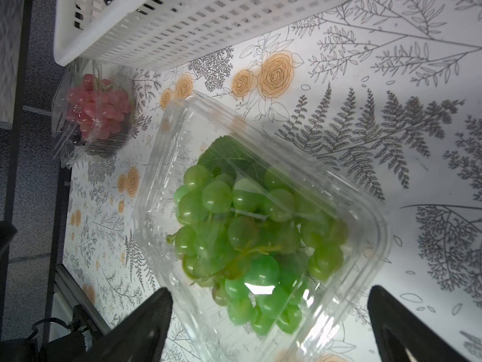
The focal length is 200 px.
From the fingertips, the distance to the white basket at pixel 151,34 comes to 0.23 m.
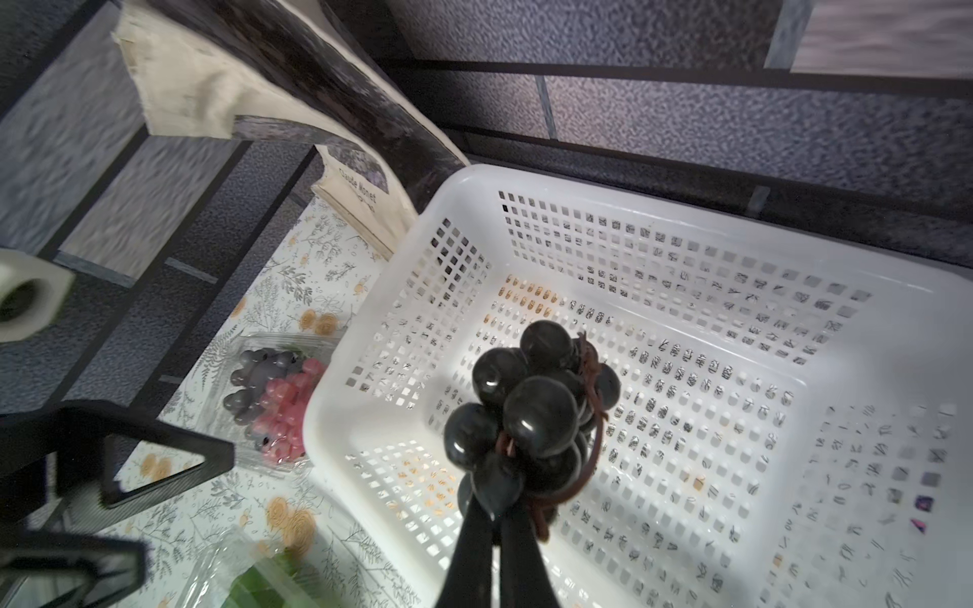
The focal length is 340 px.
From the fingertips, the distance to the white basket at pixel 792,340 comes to 0.26 m.
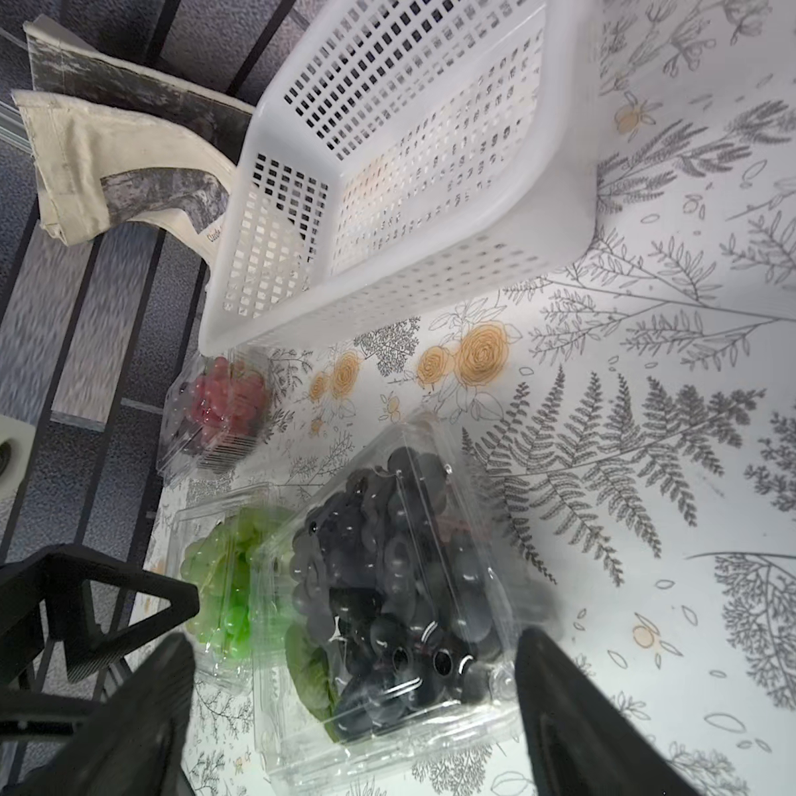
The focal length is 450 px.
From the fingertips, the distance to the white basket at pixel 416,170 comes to 0.38 m.
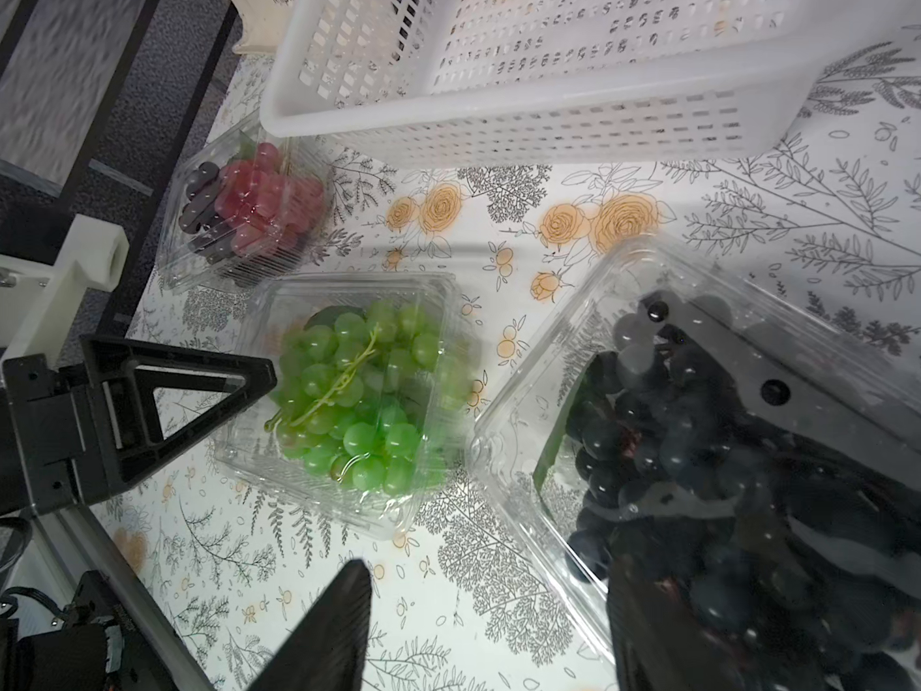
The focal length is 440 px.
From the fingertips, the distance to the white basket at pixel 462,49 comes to 0.39 m.
